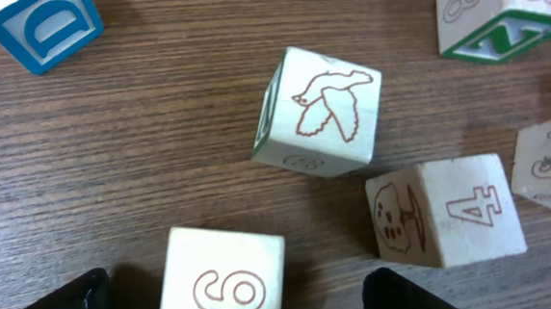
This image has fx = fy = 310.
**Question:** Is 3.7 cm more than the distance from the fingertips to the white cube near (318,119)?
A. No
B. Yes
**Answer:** A. No

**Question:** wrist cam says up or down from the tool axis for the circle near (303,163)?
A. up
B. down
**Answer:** A. up

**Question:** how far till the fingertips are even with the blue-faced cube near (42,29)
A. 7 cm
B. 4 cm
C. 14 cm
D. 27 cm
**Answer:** B. 4 cm

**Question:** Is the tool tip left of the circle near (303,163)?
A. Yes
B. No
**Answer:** A. Yes

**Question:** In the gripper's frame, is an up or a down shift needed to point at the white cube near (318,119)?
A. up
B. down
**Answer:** A. up

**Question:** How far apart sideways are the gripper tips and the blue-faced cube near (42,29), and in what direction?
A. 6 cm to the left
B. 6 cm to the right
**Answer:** A. 6 cm to the left

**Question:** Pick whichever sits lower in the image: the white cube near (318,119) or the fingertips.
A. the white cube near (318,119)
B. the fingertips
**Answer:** B. the fingertips

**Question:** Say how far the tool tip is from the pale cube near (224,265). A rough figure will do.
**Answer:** 2 cm

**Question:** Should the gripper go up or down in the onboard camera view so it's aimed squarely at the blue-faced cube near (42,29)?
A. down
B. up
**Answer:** B. up

